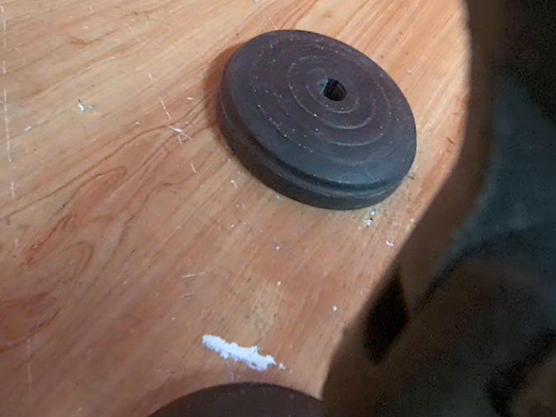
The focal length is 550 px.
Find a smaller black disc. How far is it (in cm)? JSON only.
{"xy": [314, 110], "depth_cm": 27.7}
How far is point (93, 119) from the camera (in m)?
0.249
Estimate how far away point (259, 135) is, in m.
0.258
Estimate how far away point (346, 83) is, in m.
0.300
